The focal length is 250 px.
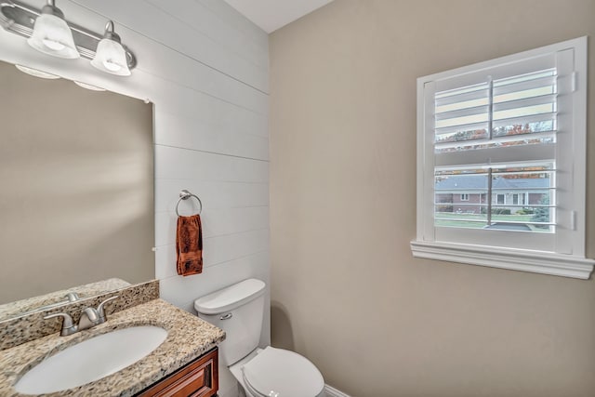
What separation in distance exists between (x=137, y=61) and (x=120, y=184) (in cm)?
58

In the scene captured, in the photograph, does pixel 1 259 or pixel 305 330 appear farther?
pixel 305 330

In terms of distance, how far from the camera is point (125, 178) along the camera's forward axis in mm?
1147

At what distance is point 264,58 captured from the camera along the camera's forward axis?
6.05ft

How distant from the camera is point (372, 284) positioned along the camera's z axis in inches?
57.1

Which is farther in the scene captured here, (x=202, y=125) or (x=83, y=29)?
(x=202, y=125)

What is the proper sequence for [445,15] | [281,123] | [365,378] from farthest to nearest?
[281,123]
[365,378]
[445,15]

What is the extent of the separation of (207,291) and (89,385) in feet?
2.59

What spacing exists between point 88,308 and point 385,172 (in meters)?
1.49

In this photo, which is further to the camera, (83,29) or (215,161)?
(215,161)

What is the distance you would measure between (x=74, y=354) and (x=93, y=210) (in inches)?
21.1

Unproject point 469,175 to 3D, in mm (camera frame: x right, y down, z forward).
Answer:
(806, -109, 1168)

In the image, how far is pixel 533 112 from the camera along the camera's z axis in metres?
1.03

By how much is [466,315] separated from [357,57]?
149cm

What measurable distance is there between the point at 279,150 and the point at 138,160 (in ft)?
3.00

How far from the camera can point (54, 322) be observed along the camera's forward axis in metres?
0.93

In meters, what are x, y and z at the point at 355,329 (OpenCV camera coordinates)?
(0.36, 0.80, 1.52)

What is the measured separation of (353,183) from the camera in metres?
1.50

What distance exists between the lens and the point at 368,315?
147cm

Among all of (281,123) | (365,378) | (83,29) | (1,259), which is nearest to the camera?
(1,259)

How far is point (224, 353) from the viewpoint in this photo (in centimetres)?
138

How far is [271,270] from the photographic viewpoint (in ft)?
6.30

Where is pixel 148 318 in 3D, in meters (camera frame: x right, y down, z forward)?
(-0.62, 0.50, 1.04)
